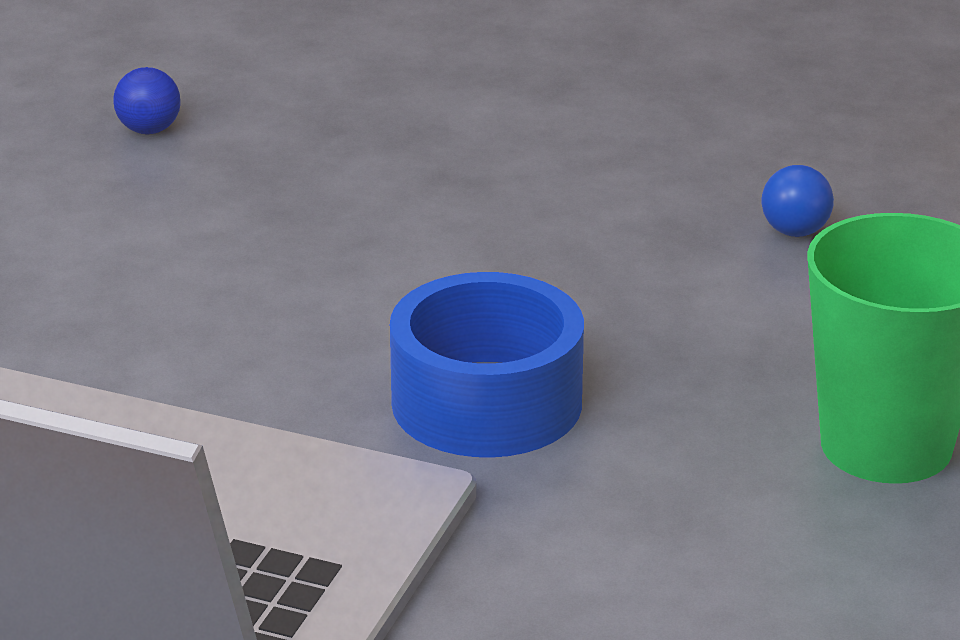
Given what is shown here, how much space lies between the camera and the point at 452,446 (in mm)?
1226

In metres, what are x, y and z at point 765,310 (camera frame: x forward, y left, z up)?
(1.341, -0.152, 0.005)

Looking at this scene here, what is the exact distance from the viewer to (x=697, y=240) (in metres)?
1.40

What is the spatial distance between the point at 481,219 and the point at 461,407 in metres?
0.23

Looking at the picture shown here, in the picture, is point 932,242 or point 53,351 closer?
point 932,242

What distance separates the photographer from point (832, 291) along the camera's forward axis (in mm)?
1157

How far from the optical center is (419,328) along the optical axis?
1263 mm

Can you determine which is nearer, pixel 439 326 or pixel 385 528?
pixel 385 528

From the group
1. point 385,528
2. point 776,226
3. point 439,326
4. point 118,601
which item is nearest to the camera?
point 118,601

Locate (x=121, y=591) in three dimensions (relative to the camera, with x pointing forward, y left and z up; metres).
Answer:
(0.956, 0.136, -0.103)

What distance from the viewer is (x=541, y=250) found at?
139.5 centimetres

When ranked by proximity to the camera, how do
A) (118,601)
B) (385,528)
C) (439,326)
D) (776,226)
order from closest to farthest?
(118,601) → (385,528) → (439,326) → (776,226)

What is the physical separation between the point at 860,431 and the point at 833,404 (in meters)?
0.02

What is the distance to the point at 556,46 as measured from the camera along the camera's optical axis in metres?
1.61

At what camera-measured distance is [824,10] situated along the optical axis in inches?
65.33

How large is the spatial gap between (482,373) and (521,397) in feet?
0.08

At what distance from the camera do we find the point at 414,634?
111.1 centimetres

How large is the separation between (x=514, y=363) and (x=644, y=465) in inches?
3.19

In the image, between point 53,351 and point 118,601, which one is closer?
point 118,601

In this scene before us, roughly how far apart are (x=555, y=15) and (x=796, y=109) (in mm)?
197

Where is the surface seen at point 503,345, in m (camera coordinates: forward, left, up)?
(1.292, -0.012, -0.013)

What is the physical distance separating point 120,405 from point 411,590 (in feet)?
0.66

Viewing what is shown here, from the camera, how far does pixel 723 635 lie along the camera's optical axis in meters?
1.11
